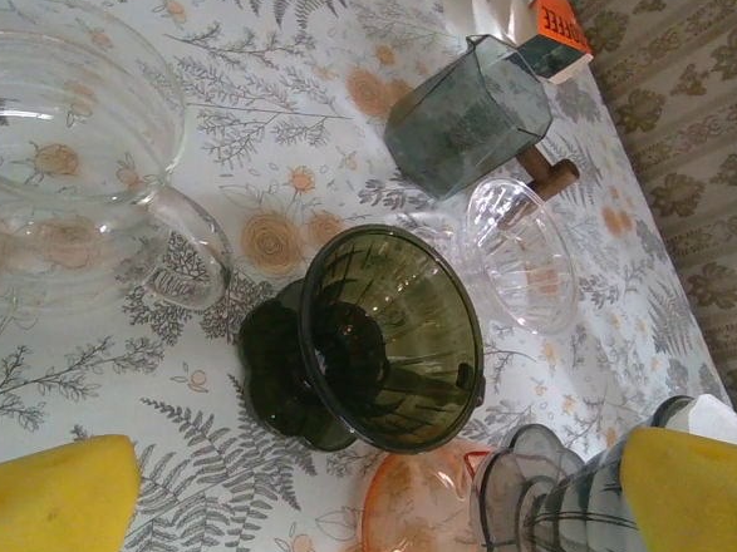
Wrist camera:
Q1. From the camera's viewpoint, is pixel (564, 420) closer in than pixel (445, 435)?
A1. No.

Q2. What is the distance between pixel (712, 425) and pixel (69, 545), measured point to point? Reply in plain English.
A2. Pixel (712, 425) and pixel (69, 545) sit about 19.9 cm from each other.

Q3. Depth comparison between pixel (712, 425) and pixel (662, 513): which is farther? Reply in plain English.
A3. Of pixel (712, 425) and pixel (662, 513), the camera is farther from pixel (712, 425).

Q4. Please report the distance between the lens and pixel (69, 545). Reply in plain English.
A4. The camera depth at pixel (69, 545) is 7.5 cm.

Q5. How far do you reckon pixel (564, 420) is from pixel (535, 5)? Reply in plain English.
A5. Going straight from pixel (564, 420) to pixel (535, 5) covers 42.9 cm.

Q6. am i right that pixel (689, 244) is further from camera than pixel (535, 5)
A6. Yes.

